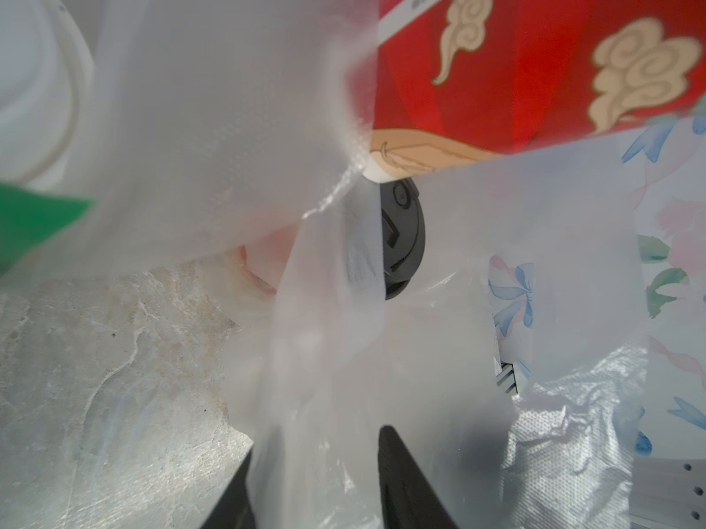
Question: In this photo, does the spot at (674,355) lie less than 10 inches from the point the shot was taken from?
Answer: No.

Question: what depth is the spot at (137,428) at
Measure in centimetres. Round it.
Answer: 22 centimetres.

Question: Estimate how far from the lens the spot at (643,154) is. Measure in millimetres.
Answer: 569 millimetres.

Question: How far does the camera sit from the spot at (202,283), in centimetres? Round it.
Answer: 26 centimetres.

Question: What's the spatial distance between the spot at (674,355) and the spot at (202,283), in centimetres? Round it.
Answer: 77 centimetres.

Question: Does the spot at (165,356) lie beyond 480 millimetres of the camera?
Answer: No.

